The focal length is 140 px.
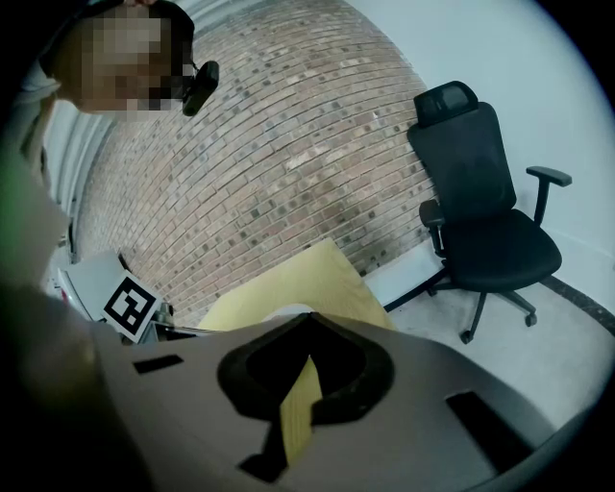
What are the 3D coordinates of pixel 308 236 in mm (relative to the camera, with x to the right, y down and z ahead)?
(0, -18, 761)

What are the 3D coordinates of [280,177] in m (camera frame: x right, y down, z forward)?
(-0.142, -0.309, 0.671)

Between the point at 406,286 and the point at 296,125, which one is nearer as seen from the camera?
the point at 296,125

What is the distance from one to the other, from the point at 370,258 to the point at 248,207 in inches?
29.00

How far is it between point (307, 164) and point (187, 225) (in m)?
0.770

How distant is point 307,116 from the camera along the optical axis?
23.08 inches

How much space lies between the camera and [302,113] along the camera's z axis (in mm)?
580

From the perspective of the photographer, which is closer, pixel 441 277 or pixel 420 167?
pixel 420 167

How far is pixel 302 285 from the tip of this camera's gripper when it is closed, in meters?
0.249

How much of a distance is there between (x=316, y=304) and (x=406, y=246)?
807 mm

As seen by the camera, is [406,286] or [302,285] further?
[406,286]

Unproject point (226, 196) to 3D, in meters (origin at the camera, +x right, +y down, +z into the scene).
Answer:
(-0.433, -0.229, 0.683)

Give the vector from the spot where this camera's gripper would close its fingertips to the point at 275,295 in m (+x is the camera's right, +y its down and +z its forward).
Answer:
(-0.084, 0.097, 0.267)

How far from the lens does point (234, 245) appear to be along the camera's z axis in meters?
0.761

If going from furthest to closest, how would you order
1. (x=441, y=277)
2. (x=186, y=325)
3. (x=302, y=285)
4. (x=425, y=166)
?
1. (x=186, y=325)
2. (x=441, y=277)
3. (x=425, y=166)
4. (x=302, y=285)

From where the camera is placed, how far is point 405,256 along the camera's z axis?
810 millimetres

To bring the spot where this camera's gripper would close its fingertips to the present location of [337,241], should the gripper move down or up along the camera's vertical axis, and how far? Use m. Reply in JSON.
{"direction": "up", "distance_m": 0.045}

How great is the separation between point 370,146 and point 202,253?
1.125m

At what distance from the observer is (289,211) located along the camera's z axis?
72.1 cm

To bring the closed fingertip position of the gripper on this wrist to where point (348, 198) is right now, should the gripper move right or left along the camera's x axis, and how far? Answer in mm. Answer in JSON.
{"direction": "right", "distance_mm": 208}

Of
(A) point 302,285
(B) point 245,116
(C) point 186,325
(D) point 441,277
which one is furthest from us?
(C) point 186,325

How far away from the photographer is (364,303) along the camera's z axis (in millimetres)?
202

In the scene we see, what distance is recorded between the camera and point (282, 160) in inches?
25.54

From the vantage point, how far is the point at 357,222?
74.8 cm

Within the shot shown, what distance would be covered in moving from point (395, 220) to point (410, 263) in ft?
1.025

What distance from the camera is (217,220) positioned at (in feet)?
2.349

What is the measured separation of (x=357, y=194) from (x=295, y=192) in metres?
0.318
